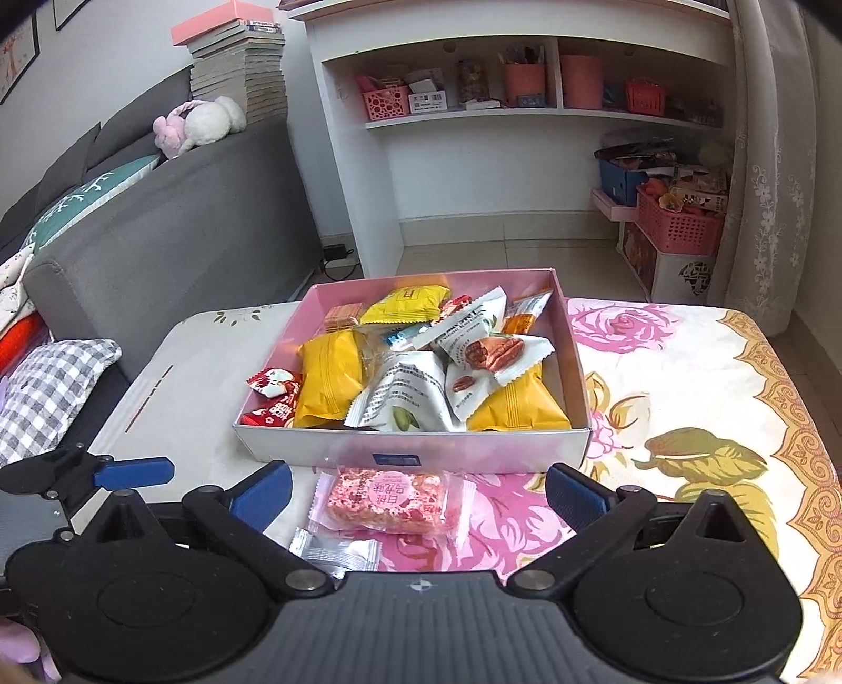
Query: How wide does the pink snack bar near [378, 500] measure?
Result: 3.8 cm
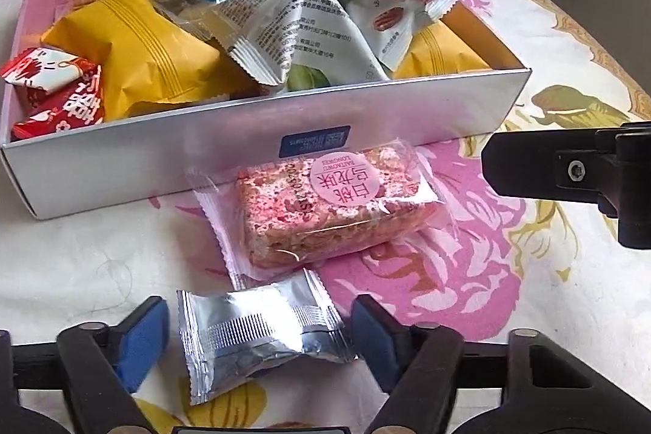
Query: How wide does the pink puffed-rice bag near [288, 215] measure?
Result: 4.0 cm
